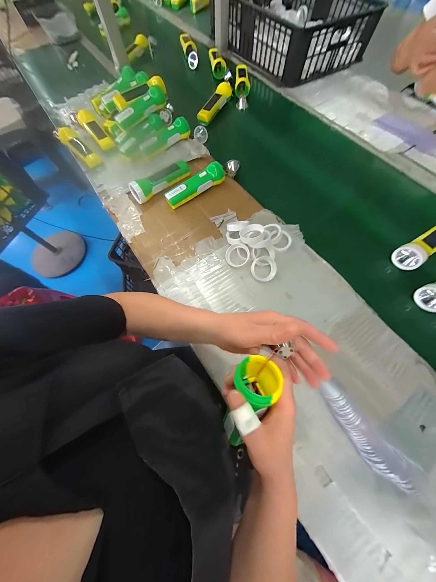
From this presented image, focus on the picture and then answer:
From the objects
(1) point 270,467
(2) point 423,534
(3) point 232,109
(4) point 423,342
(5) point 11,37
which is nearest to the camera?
(1) point 270,467

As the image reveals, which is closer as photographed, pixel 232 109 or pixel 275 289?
pixel 275 289

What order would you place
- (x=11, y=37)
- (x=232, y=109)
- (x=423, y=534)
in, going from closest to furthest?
(x=423, y=534) < (x=232, y=109) < (x=11, y=37)

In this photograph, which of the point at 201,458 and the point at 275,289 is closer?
the point at 201,458

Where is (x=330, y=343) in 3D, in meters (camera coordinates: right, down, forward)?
(0.137, 0.063, 0.236)

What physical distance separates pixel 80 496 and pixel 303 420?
1.053 ft

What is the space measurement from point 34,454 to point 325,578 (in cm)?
65.0

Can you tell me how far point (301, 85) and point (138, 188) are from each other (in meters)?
0.751

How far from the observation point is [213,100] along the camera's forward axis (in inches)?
26.71

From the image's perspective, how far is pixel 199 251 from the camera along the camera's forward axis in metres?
0.462

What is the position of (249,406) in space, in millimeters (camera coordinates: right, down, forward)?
(31, 112, 189)

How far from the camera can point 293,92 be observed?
0.719 meters

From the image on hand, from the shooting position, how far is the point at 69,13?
902 millimetres

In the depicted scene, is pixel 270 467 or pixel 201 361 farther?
pixel 201 361

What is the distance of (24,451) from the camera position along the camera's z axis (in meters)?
0.124

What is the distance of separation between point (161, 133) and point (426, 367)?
85.2 centimetres

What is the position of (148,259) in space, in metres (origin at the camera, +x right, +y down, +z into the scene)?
(-0.164, -0.073, 0.455)

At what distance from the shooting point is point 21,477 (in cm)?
11.4

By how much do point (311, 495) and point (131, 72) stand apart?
3.686 feet

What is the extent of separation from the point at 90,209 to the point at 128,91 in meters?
1.305

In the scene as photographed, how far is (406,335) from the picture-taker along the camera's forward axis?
0.457m

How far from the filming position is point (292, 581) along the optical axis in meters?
0.204

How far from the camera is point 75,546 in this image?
123 millimetres
